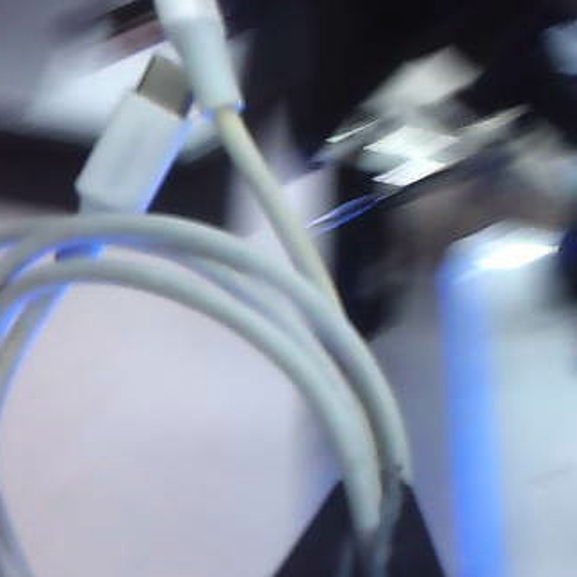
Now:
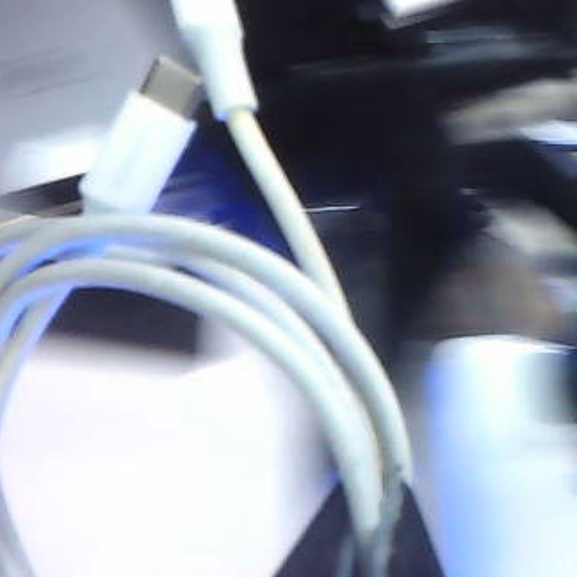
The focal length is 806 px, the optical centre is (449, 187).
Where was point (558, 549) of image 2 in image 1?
[555, 413]
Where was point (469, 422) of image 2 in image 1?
[473, 302]
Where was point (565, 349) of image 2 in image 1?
[565, 238]
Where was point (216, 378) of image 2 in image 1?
hidden
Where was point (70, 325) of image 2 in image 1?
hidden
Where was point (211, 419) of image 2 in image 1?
hidden
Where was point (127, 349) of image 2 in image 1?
hidden
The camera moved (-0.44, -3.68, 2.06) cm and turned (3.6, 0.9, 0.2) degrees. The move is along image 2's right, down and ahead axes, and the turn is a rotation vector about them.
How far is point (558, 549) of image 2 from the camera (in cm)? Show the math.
In image 1: (555, 413)
Lens distortion: small
Corrected for the turn = (555, 413) rotated by (-3.6, -0.9, -0.2) degrees = (545, 468)
Shift in y = 468 - 549 = -81 px
Pixels from centre = 468 - 187 = 281 px
Depth = (focal length * move down - pixels from centre * move ahead) / shift = (806 * (-3.68) - 281 * 2.06) / (-81) = (-2966.08 - 578.86) / (-81) = -3544.94 / (-81) = 43.8 cm
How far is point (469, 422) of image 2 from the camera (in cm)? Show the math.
In image 1: (473, 302)
Lens distortion: small
Corrected for the turn = (473, 302) rotated by (-3.6, -0.9, -0.2) degrees = (461, 354)
Shift in y = 354 - 422 = -68 px
Pixels from centre = 354 - 187 = 167 px
Depth = (focal length * move down - pixels from centre * move ahead) / shift = (806 * (-3.68) - 167 * 2.06) / (-68) = (-2966.08 - 344.02) / (-68) = -3310.1 / (-68) = 48.7 cm
